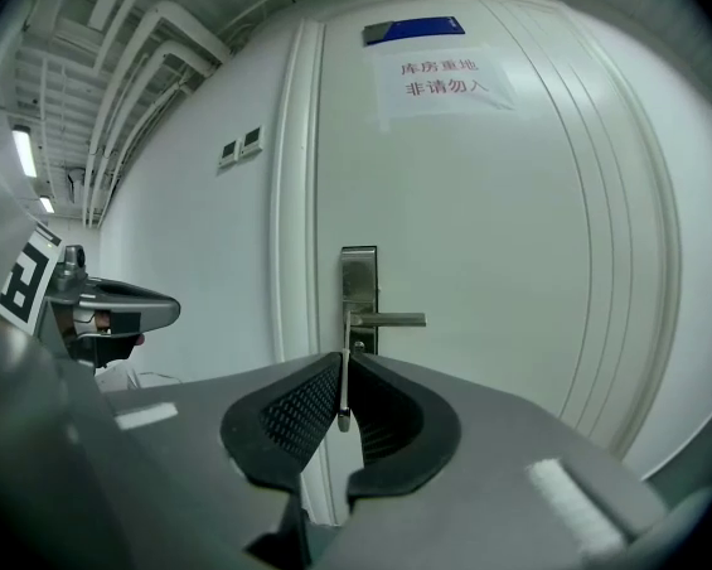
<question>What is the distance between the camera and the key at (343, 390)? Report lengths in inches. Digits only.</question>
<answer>4.1</answer>
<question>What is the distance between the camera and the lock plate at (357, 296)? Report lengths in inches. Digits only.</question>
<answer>14.0</answer>
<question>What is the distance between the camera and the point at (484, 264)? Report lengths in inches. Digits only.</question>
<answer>11.3</answer>
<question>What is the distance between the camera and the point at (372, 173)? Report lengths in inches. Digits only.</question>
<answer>12.8</answer>
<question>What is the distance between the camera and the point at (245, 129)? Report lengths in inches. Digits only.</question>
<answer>16.5</answer>
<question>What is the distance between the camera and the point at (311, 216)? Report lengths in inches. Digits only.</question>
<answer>14.9</answer>
